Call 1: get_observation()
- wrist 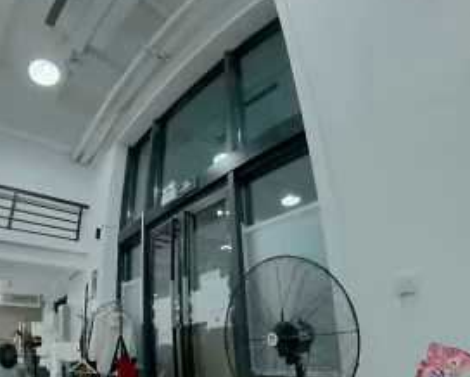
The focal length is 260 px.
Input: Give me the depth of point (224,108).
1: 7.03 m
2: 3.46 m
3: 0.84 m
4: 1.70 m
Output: 2
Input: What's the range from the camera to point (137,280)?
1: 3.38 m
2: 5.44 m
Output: 1
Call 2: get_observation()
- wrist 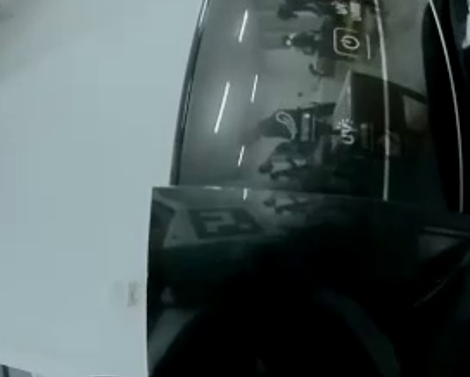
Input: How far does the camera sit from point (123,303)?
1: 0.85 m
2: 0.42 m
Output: 1
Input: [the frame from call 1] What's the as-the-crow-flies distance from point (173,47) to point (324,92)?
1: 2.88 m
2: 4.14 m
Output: 1
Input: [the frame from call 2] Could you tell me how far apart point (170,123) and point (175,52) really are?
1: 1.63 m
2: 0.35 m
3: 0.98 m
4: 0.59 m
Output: 2
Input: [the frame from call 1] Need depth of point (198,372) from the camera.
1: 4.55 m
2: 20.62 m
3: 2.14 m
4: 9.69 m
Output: 3
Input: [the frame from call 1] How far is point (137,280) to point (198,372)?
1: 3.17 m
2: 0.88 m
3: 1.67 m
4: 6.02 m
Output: 3
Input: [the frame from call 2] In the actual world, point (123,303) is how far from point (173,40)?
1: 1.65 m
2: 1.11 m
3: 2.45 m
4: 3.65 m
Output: 2
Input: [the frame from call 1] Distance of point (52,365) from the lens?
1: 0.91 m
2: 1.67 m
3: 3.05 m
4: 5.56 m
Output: 3
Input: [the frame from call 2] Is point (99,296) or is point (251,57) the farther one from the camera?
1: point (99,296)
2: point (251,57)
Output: 1
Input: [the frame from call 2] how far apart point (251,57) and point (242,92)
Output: 0.02 m.
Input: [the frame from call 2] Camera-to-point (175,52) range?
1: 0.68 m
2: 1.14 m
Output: 2
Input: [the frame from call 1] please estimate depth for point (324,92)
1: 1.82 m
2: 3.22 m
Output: 1
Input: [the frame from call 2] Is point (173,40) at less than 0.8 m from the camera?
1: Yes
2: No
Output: 2
